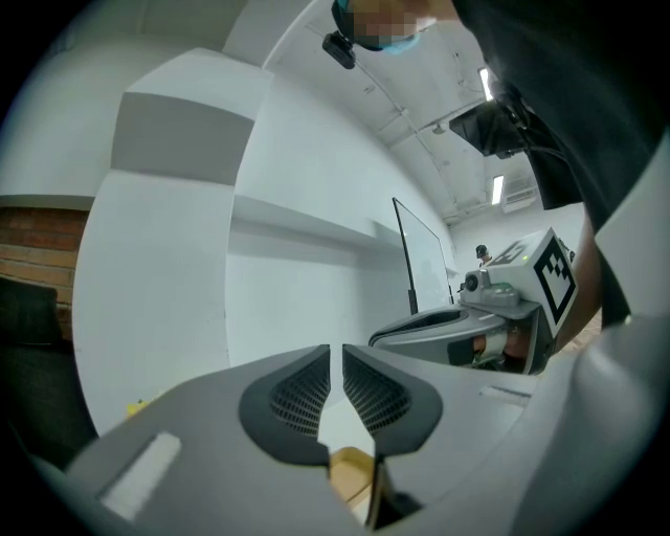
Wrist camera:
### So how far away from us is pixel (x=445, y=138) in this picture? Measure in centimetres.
approx. 149.1 centimetres

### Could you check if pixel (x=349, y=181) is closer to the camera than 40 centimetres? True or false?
false

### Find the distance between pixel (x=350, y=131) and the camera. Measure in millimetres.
approx. 1047 millimetres

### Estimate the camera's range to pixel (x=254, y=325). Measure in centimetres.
approx. 52.5 centimetres

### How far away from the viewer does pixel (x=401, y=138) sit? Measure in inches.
approx. 59.3 inches

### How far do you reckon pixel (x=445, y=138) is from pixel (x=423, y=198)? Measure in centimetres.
approx. 92.5 centimetres

